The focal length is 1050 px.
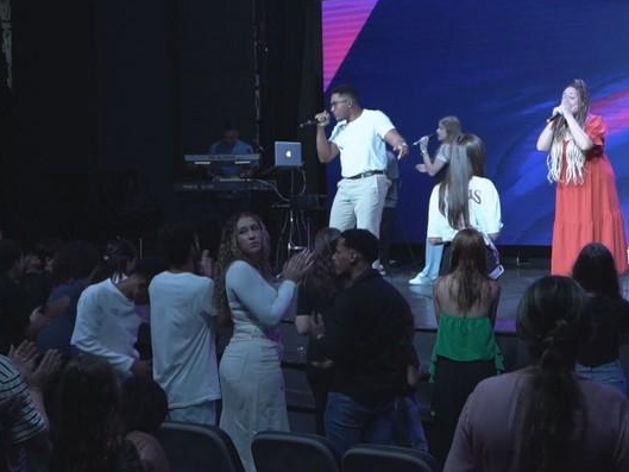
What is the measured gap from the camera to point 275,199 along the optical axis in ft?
37.5

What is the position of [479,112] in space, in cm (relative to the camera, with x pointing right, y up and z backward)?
(174, 130, -1097)

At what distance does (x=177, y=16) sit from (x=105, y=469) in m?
9.42

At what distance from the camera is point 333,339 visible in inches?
163

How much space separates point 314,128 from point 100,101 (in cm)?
248

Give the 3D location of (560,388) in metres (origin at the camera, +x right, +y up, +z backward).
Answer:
(0.53, -0.33, -2.24)

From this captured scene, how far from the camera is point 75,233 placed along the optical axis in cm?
1055

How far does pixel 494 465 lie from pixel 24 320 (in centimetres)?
245

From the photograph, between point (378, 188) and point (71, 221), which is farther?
point (71, 221)

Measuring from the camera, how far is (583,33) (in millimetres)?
10332

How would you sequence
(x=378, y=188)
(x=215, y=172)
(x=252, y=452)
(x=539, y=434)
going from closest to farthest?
(x=539, y=434)
(x=252, y=452)
(x=378, y=188)
(x=215, y=172)

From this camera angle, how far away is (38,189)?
10894mm

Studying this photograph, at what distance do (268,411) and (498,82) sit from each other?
7.13 metres

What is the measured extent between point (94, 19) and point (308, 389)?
621 centimetres

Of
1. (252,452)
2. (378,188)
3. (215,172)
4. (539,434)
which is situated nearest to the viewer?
(539,434)

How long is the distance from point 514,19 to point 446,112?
1.22 m

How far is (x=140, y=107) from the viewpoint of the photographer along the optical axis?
37.2ft

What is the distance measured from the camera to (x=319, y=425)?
5.22m

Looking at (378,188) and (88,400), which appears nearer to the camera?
(88,400)

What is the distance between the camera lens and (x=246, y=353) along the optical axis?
441 centimetres

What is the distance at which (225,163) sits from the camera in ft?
33.1

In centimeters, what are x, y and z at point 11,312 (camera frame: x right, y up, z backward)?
(-119, -30, -421)

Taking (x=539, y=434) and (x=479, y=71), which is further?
(x=479, y=71)
